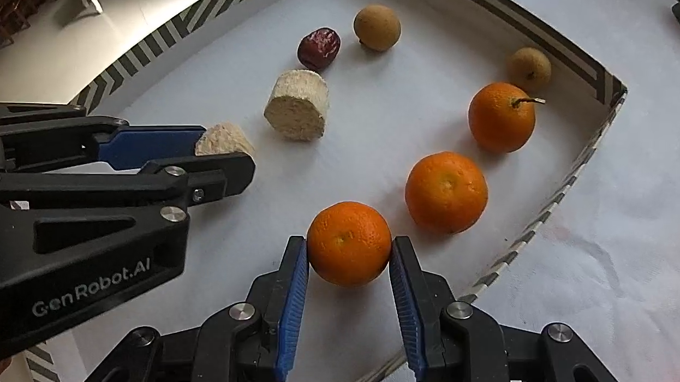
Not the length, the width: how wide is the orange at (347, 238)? I'd estimate 3.0 cm.
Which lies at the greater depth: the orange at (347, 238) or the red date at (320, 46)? That's the red date.
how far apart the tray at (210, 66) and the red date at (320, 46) approx 8.0 cm
